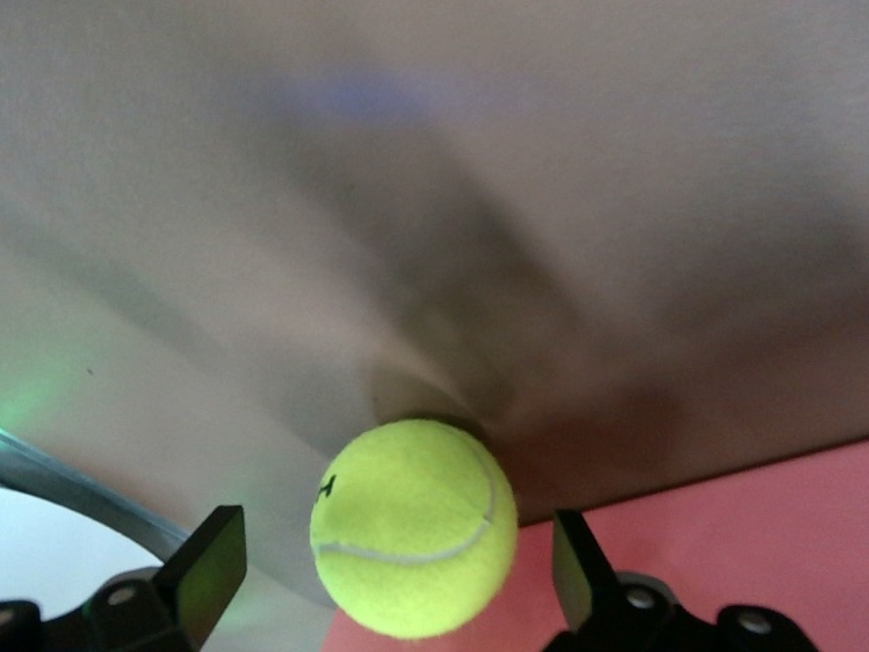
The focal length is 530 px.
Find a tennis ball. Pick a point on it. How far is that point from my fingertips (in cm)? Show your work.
Where the fingertips would meet: pixel (403, 519), depth ≈ 16.4 cm
Tennis ball: pixel (414, 530), depth ≈ 14.0 cm
Ahead = object depth - fingertip depth = 14.0 - 16.4 = -2.4 cm
Right of the fingertips ≈ 0.5 cm
Down from the fingertips ≈ -0.6 cm
Total distance = sqrt(ahead^2 + right^2 + down^2) = sqrt((-2.4)^2 + 0.5^2 + (-0.6)^2) = 2.5 cm
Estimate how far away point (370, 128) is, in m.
0.113
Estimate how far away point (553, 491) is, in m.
0.194
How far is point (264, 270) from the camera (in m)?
0.147
